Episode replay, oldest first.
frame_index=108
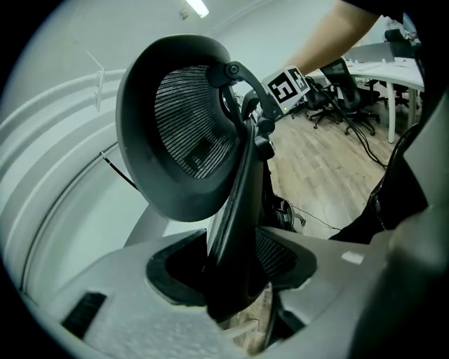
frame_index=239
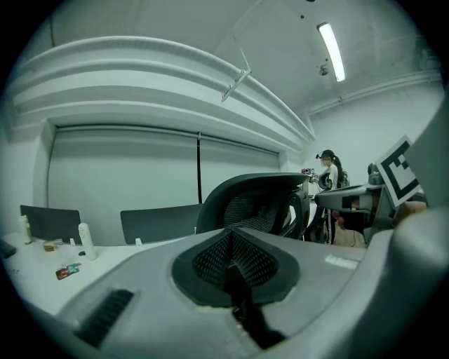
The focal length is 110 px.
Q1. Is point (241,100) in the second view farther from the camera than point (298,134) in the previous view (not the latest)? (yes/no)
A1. no

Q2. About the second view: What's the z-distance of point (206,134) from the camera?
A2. approximately 1.2 meters

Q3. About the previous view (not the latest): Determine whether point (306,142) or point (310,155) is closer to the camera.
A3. point (310,155)

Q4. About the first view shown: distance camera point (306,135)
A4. approximately 1.4 meters

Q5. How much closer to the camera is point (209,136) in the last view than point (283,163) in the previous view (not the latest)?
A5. 0.2 meters

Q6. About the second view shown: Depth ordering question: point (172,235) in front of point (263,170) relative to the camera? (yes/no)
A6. yes

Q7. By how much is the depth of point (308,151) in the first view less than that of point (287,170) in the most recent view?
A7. 0.7 meters

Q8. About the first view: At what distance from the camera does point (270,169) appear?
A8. approximately 1.6 meters

